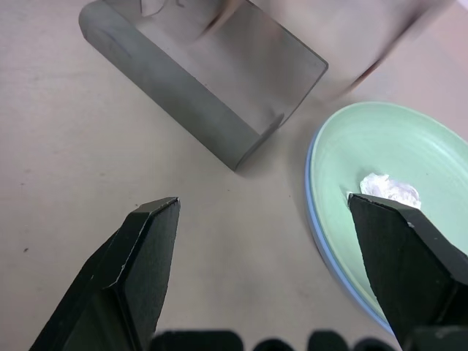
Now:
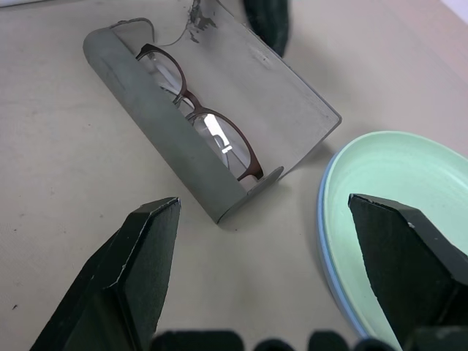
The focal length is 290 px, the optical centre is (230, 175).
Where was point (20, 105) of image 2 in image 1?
[22, 72]
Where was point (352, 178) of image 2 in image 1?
[340, 146]
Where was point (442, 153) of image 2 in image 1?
[426, 124]
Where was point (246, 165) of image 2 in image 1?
moved
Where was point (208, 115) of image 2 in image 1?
moved
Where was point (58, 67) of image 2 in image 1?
[58, 37]
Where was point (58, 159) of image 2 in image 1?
[61, 123]
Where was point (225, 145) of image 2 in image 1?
moved
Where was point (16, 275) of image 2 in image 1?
[26, 224]
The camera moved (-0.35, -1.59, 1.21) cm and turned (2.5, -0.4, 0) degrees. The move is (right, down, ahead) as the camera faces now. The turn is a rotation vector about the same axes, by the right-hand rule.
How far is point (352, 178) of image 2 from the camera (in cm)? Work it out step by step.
In image 1: (340, 146)
Lens distortion: small
Corrected for the turn = (340, 146) rotated by (-2.5, 0.4, 0) degrees = (342, 159)
Shift in y = 159 - 178 = -19 px
Pixels from centre = 159 - 175 = -16 px
Depth = (focal length * move down - pixels from centre * move ahead) / shift = (290 * (-1.59) - (-16) * 1.21) / (-19) = (-461.1 - (-19.36)) / (-19) = -441.74 / (-19) = 23.2 cm
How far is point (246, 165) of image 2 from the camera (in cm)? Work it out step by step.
In image 1: it moved, so can't triangulate
Estimated depth ~ 18.2 cm
